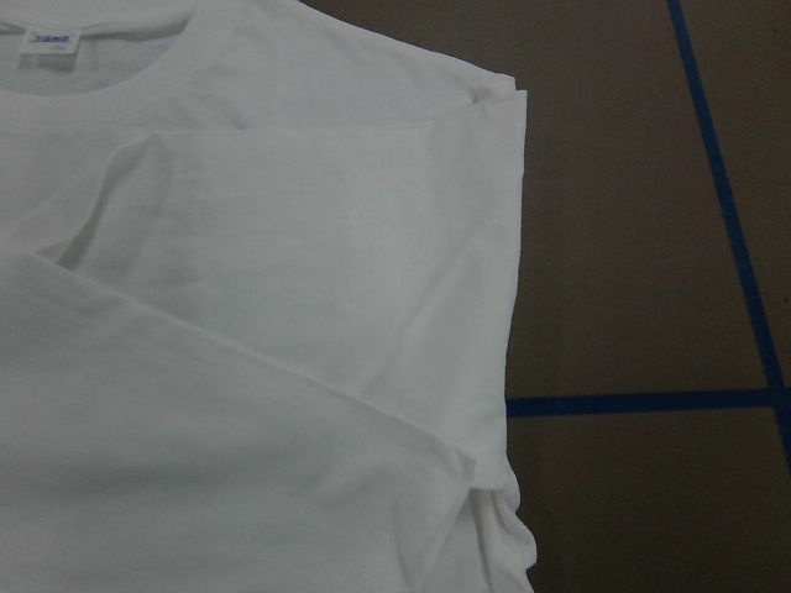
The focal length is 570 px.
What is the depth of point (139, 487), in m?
0.254
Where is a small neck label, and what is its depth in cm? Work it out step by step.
Pixel: (40, 40)
Edges: (22, 40), (78, 40)
Apparent size = 78 - 22 = 56 px
Actual size ≈ 3.1 cm
Distance from the camera = focal length · actual size / apparent size = 570 · 3.1 / 56 = 31.6 cm
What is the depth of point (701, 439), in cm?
29.9
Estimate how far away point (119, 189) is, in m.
0.306
